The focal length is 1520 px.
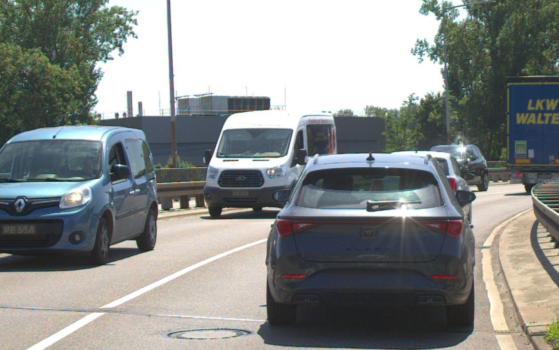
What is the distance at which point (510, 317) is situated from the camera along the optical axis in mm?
13537

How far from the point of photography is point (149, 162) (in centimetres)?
2129

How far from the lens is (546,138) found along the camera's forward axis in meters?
51.8

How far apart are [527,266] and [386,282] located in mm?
6880

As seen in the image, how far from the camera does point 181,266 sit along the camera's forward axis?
62.8ft

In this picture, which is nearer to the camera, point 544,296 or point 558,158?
point 544,296

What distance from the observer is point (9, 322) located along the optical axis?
522 inches

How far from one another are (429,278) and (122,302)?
457cm

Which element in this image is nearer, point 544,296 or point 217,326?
point 217,326

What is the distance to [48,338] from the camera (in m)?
12.3

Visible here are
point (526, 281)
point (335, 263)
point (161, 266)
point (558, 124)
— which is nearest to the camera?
point (335, 263)

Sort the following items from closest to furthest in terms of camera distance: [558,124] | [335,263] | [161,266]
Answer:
1. [335,263]
2. [161,266]
3. [558,124]

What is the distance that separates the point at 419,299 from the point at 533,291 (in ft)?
12.9

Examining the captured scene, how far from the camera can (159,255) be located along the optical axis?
823 inches

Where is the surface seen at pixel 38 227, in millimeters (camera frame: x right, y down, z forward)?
(-3035, 652, 19125)

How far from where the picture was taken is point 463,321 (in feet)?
39.5

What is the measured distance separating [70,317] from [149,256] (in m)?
7.26

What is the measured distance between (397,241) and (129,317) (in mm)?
3380

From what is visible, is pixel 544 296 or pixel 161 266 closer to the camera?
pixel 544 296

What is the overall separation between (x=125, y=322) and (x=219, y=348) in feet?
6.15

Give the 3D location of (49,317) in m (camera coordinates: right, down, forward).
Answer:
(-2.07, 1.27, 13.67)

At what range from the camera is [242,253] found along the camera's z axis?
843 inches

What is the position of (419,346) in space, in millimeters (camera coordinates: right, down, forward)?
(1101, 1336, 11959)
